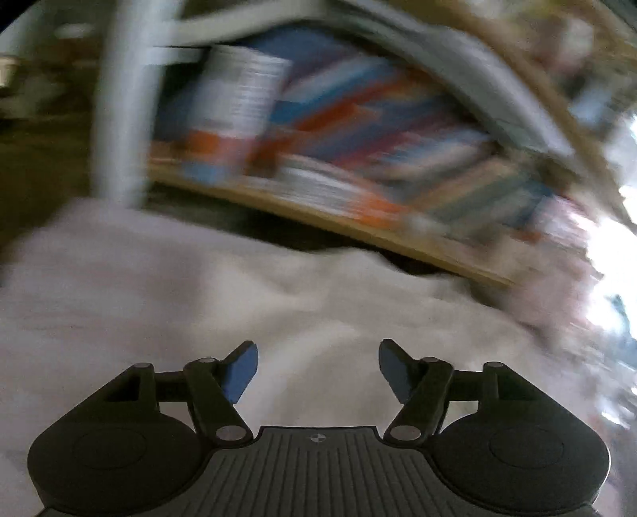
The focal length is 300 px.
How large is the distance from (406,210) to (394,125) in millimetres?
117

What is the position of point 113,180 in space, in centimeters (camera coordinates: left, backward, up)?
(22.5, -25.5, 10.0)

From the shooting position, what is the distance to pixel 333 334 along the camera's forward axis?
23.7cm

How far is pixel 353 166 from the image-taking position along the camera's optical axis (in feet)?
1.19

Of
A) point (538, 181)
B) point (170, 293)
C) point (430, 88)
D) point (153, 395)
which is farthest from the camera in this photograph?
point (538, 181)

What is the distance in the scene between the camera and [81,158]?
8.30 inches

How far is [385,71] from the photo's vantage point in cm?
29.0

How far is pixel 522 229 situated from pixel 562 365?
254 millimetres

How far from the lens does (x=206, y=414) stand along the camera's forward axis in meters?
0.07

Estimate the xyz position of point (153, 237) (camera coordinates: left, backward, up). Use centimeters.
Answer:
(15.1, -23.8, 3.2)

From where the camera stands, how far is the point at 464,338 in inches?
11.86

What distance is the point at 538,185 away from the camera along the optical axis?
0.41 m

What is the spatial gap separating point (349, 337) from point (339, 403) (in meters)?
0.06

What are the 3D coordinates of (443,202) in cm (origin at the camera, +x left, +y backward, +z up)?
(-18.7, -41.1, 10.5)

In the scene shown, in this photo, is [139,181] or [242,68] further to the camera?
[139,181]

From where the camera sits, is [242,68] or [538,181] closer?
[242,68]

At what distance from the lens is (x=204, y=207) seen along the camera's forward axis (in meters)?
0.31

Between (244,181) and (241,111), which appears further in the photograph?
(244,181)

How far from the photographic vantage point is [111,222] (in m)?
0.23

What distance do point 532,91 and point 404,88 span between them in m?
0.20

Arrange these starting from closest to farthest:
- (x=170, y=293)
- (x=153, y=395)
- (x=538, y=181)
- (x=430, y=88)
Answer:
(x=153, y=395)
(x=170, y=293)
(x=430, y=88)
(x=538, y=181)

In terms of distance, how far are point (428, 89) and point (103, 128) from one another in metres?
0.38

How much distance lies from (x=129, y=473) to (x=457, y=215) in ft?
1.57
